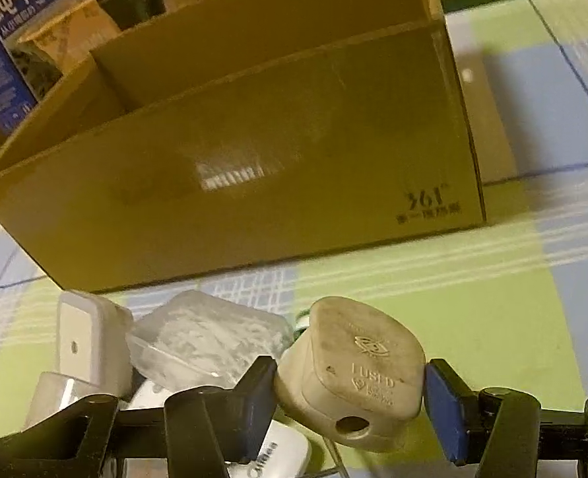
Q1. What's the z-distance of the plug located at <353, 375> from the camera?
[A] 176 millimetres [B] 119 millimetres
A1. B

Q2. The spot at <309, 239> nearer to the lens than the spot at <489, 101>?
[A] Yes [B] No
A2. A

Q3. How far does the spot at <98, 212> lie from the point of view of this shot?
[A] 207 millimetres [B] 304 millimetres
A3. B

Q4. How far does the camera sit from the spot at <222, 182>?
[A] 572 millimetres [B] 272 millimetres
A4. B

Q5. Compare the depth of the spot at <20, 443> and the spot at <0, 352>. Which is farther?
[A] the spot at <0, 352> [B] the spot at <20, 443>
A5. A

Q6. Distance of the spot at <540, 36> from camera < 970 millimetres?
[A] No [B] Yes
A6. B

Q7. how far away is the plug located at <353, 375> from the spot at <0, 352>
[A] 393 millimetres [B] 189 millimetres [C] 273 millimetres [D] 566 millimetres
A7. A

